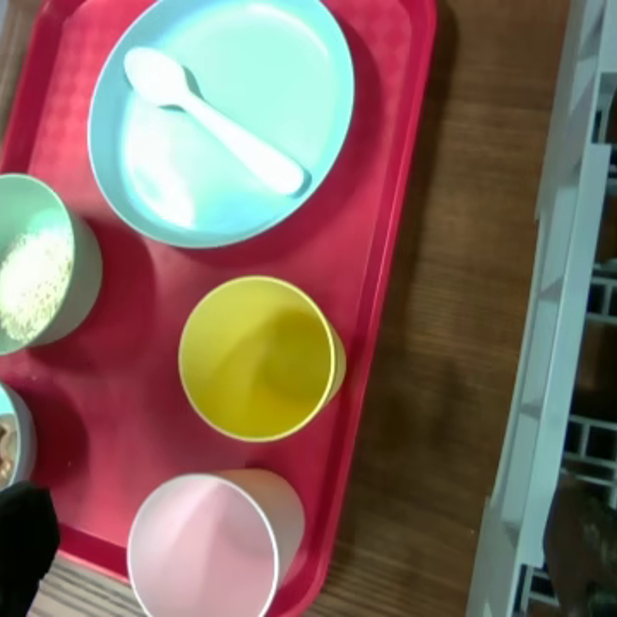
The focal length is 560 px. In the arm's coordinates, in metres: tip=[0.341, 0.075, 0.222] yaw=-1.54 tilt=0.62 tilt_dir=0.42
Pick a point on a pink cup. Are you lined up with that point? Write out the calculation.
Pink cup: pixel (218, 525)
Where the gripper would land if it went straight down: (403, 423)
Gap right in the image ~ -0.099 m
Gap up in the image ~ -0.056 m
Image right, in the arm's axes = (cos(yaw), sin(yaw)) = (cos(-1.54), sin(-1.54)) = (0.031, -1.000)
Image up, in the arm's axes = (-sin(yaw), cos(yaw)) = (1.000, 0.031)
Move = gap right * image right + gap up * image up = -0.099 * (0.031, -1.000) + (-0.056) * (1.000, 0.031) = (-0.059, 0.097) m
New position = tip + move = (0.341, 0.075) + (-0.059, 0.097) = (0.282, 0.172) m
Distance to move = sqrt((-0.059)**2 + 0.097**2) = 0.114 m
Lined up (within 0.02 m)? 0.114 >= 0.02, so no
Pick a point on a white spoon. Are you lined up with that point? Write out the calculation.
White spoon: pixel (153, 69)
Where the gripper would land if it went straight down: (403, 423)
Gap right in the image ~ -0.161 m
Gap up in the image ~ 0.234 m
Image right, in the arm's axes = (cos(yaw), sin(yaw)) = (cos(-1.54), sin(-1.54)) = (0.031, -1.000)
Image up, in the arm's axes = (-sin(yaw), cos(yaw)) = (1.000, 0.031)
Move = gap right * image right + gap up * image up = -0.161 * (0.031, -1.000) + 0.234 * (1.000, 0.031) = (0.229, 0.168) m
New position = tip + move = (0.341, 0.075) + (0.229, 0.168) = (0.570, 0.243) m
Distance to move = sqrt(0.229**2 + 0.168**2) = 0.284 m
Lined up (within 0.02 m)? 0.284 >= 0.02, so no
